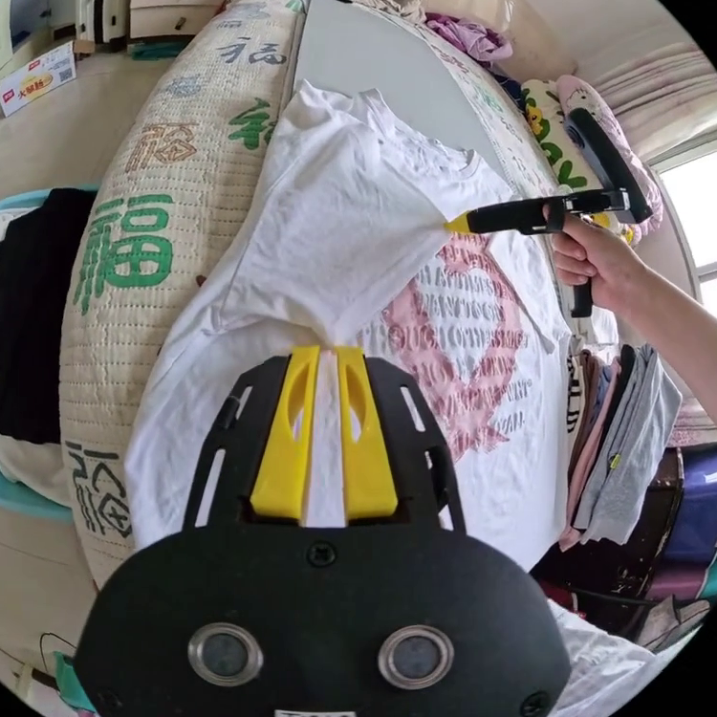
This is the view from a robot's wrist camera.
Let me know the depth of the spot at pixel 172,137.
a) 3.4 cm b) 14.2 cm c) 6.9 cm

b)

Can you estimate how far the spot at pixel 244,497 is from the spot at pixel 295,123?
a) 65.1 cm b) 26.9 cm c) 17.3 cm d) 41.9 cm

b)

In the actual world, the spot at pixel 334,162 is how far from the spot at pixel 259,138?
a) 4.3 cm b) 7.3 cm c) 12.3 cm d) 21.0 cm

b)

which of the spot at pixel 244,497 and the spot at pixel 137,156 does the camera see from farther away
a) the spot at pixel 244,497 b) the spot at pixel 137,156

b)

